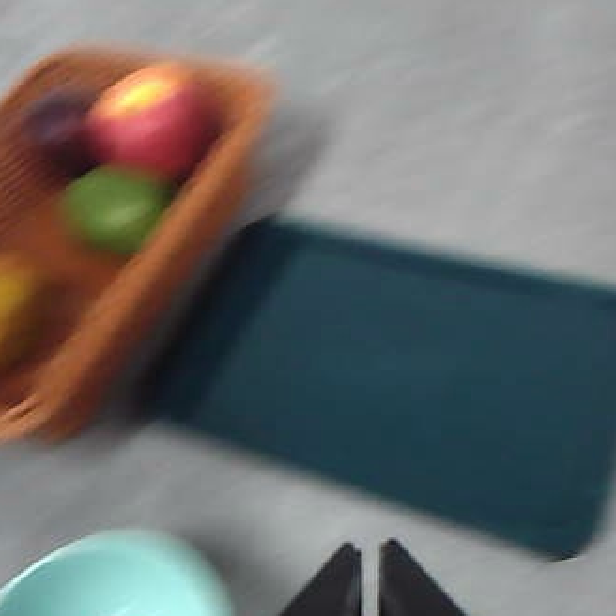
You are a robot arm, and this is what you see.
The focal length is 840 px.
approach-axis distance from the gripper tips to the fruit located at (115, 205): 0.40 m.
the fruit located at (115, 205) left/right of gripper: Left.
